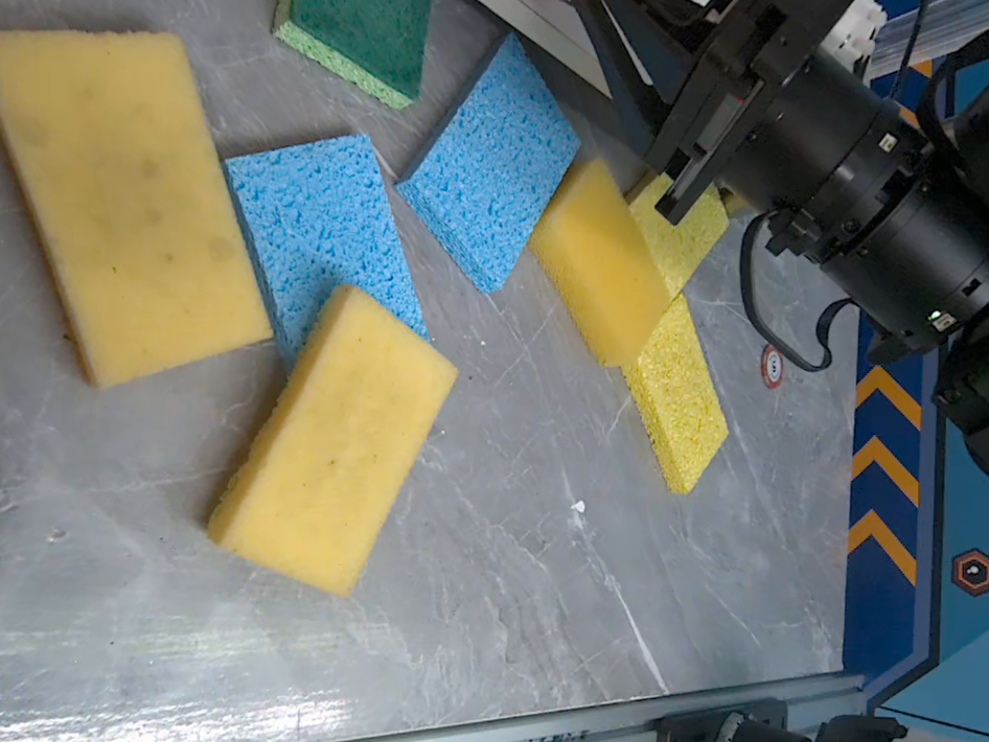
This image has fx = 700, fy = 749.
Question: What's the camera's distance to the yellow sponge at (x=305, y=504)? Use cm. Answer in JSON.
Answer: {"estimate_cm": 29.9}

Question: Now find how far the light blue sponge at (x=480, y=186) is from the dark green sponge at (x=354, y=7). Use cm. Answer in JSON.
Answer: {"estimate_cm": 10.1}

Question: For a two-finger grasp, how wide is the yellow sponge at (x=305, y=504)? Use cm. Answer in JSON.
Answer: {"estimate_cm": 6.9}

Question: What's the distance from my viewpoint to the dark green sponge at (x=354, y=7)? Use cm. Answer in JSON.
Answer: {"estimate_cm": 32.8}

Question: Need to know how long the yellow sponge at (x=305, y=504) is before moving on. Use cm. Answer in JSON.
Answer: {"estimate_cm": 11.4}

